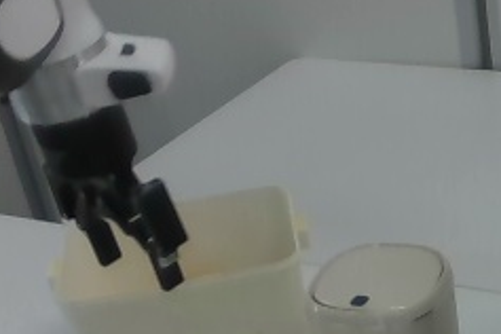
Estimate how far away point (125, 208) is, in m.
1.070
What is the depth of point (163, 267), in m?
1.090
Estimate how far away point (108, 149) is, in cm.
104.0
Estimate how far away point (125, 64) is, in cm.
99.8
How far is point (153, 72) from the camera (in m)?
1.002
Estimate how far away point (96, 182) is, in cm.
107.3
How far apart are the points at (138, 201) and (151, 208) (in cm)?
1.3
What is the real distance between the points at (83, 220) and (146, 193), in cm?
10.8
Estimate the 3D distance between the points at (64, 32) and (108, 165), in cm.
11.5
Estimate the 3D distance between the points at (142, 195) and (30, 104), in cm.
11.0
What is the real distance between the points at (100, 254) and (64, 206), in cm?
5.3
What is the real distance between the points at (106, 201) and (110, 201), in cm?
0.4
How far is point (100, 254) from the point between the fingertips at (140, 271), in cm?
4.5
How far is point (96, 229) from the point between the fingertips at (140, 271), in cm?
5.6
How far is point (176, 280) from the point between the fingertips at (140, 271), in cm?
5.6
